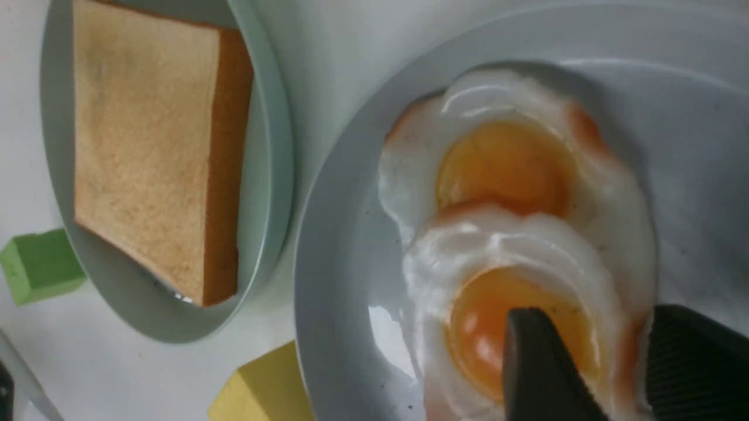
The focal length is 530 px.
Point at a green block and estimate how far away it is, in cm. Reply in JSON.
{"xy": [43, 271], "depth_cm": 32.0}
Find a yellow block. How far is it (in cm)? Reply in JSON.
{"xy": [264, 395], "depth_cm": 19.7}
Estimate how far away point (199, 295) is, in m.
0.233
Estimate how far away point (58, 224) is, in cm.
35.4
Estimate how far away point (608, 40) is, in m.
0.127
